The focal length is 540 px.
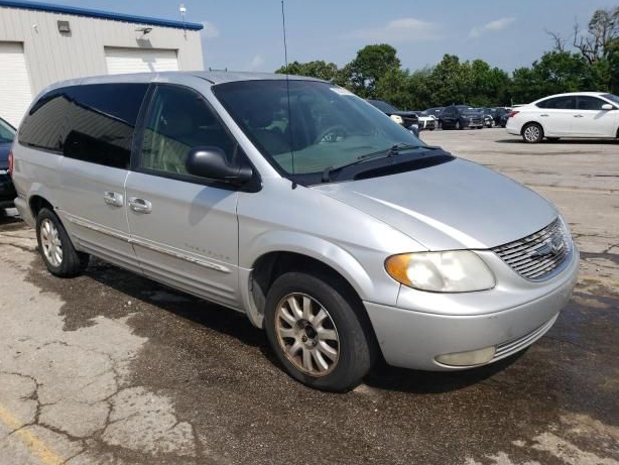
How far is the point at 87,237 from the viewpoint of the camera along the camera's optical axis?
450 cm

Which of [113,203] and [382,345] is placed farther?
[113,203]

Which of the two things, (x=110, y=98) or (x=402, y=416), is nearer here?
(x=402, y=416)

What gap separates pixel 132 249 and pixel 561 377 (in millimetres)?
2963

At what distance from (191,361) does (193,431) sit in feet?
2.52

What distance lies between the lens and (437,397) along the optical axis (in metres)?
2.98

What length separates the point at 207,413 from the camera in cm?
289

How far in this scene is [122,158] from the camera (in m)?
3.93

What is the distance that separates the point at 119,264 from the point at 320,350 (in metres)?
2.07

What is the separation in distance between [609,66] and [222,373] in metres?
52.6

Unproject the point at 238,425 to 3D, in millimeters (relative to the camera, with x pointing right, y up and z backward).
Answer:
(-364, -986, -2777)

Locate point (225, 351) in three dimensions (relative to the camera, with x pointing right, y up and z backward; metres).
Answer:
(-0.56, -0.79, -3.59)

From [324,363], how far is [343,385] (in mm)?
157

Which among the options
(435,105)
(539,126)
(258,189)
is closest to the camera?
(258,189)

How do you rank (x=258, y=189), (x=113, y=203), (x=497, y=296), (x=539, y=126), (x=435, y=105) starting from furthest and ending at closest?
(x=435, y=105)
(x=539, y=126)
(x=113, y=203)
(x=258, y=189)
(x=497, y=296)

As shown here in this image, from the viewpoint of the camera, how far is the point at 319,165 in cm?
320

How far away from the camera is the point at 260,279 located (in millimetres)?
3239

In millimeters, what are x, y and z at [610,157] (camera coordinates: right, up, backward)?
(6721, 1667, -12155)

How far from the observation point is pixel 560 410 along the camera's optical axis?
2.82m

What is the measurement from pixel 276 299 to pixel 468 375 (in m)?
1.21

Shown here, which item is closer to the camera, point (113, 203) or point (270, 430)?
point (270, 430)

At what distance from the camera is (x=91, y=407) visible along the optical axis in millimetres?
2998

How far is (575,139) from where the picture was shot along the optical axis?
16.9m
